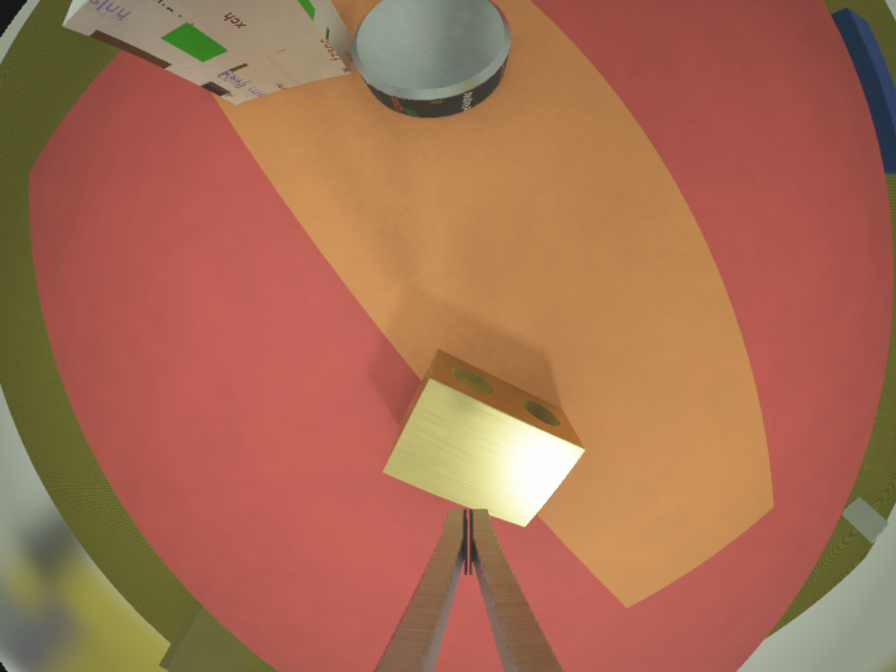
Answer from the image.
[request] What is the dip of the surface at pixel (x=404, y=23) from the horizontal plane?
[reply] approximately 0 deg
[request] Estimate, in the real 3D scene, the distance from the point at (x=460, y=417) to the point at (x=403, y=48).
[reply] approximately 0.191m
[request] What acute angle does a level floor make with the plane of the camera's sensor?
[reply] approximately 14 deg
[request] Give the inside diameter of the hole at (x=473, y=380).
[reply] approximately 0.025m
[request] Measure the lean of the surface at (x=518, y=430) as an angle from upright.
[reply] approximately 90 deg
